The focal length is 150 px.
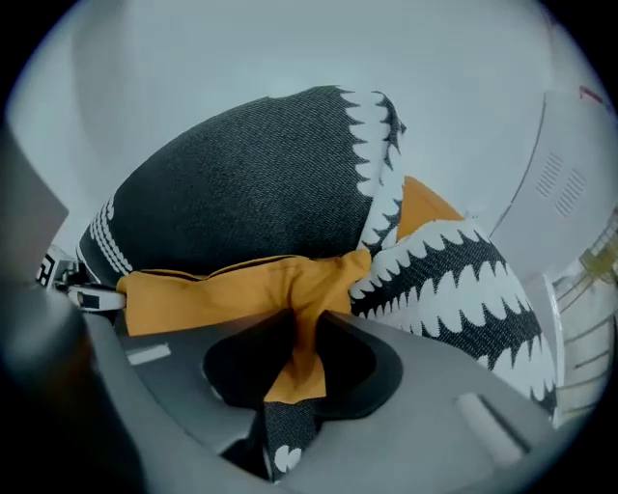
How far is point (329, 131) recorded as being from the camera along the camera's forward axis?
0.114 meters

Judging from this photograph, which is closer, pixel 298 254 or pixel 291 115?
pixel 291 115

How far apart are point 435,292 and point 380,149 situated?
5.40 inches

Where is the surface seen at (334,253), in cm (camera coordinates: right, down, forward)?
(3.0, 1.1, 17.3)

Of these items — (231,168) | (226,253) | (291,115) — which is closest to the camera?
(291,115)

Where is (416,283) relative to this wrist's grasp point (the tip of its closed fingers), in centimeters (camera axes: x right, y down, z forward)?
(10.4, -1.8, 0.6)

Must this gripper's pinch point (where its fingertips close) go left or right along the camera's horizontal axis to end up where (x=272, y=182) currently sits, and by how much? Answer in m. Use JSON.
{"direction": "left", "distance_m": 0.029}

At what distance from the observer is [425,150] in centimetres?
16.5

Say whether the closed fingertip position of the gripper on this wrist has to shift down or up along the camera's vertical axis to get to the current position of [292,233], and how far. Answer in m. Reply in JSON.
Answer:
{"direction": "up", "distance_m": 0.065}

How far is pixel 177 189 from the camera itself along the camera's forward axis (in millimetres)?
138

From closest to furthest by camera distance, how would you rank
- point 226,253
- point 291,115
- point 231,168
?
1. point 291,115
2. point 231,168
3. point 226,253

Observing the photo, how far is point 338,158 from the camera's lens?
0.124 m

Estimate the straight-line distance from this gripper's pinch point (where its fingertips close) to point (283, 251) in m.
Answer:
0.082

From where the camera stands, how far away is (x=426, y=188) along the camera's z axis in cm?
15.7

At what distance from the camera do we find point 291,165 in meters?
0.129

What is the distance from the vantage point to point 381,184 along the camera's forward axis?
129mm

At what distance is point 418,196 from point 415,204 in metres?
0.016

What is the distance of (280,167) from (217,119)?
9.1 centimetres

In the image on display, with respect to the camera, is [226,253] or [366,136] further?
[226,253]

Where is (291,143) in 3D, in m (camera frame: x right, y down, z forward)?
(-0.017, -0.094, 0.120)

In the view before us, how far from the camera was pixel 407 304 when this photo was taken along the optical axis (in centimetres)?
12.0

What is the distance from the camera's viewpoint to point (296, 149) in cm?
12.2

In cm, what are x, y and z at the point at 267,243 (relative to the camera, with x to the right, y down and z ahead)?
(-4.8, 0.0, 16.6)

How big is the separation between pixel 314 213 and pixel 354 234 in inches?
2.04

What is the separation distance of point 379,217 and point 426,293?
8.4 cm

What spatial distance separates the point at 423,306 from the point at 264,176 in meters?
0.188

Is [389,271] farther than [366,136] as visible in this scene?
Yes
